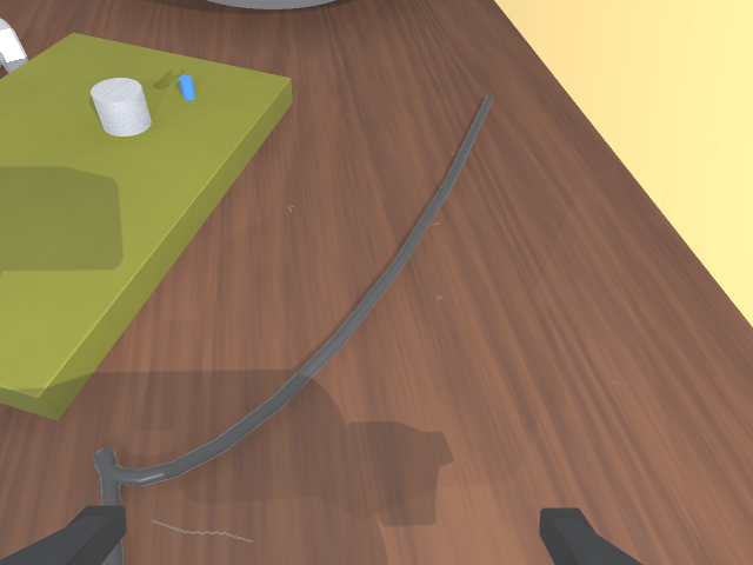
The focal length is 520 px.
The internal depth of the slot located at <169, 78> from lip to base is 0.4 cm.
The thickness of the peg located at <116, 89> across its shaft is 2.1 cm.
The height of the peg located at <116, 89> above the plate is 1.7 cm.
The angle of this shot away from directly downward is 41 degrees.
